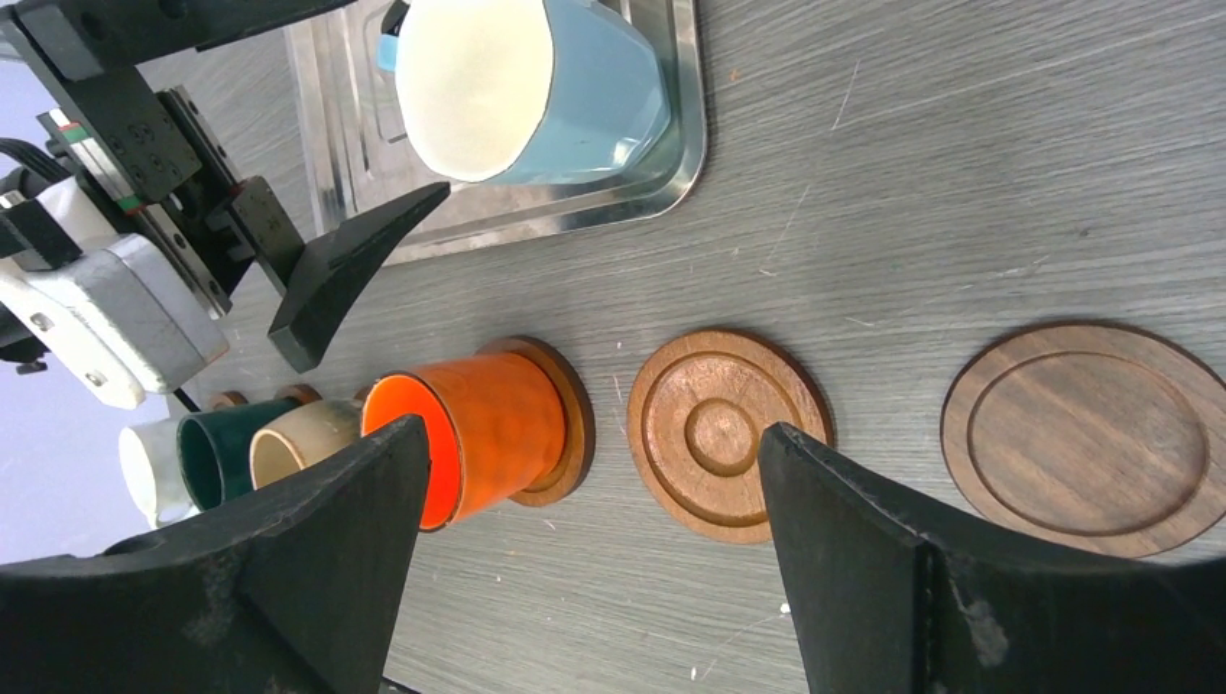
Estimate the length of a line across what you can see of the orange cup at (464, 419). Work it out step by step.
Physical size ~ 8.0 cm
Edge pixels: (439, 363), (501, 499)
Size in pixels = sqrt((501 - 439)**2 + (499 - 363)**2) = 149 px
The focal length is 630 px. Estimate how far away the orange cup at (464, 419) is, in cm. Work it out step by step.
Depth = focal length * physical size / size in pixels = 630 * 8.0 / 149 = 33.8 cm
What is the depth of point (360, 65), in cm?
44.9
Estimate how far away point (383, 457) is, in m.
0.119
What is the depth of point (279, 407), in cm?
55.3
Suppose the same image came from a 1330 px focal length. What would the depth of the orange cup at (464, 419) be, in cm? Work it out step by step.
Depth = focal length * physical size / size in pixels = 1330 * 8.0 / 149 = 71.4 cm
